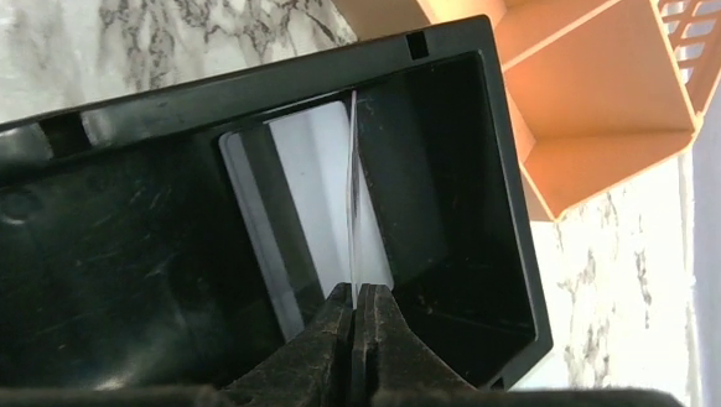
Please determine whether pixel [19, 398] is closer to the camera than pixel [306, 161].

yes

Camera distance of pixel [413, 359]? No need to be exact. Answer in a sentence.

The estimated depth of pixel [413, 359] from the camera is 9 cm.

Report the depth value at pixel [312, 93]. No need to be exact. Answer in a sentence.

By my estimate, pixel [312, 93] is 13 cm from the camera.

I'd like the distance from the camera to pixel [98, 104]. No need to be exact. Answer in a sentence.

Seen from the camera, pixel [98, 104] lies at a depth of 10 cm.

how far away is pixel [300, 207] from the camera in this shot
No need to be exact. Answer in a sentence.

In this image, the depth of pixel [300, 207] is roughly 21 cm.

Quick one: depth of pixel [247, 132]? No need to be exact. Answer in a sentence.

Pixel [247, 132] has a depth from the camera of 20 cm.

